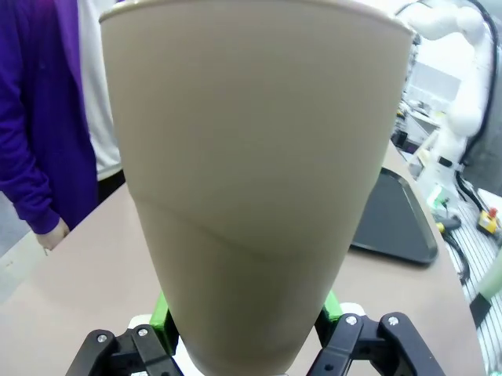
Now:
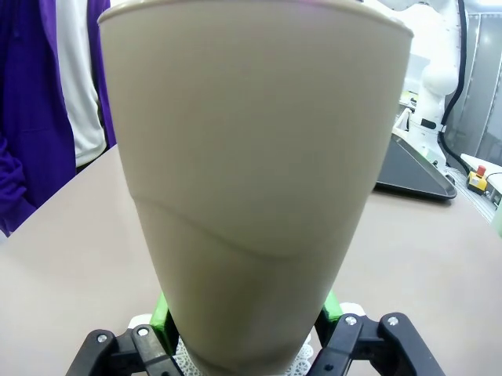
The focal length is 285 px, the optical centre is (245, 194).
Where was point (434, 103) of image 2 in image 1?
[455, 141]
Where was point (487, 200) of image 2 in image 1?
[494, 244]
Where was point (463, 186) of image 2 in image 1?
[472, 226]
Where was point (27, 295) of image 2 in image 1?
[49, 322]
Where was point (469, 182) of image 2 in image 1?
[479, 223]
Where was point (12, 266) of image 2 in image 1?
[38, 297]
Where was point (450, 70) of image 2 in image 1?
[474, 112]
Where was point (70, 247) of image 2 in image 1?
[82, 287]
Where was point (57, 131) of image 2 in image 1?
[81, 152]
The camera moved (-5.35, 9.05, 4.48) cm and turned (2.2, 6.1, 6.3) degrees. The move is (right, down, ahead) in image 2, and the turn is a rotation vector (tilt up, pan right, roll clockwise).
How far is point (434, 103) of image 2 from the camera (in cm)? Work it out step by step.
In image 1: (455, 141)
Lens distortion: too large to triangulate
Depth ~ 73.9 cm
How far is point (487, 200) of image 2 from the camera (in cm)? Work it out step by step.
In image 1: (494, 244)
Lens distortion: too large to triangulate
Depth ~ 77.4 cm
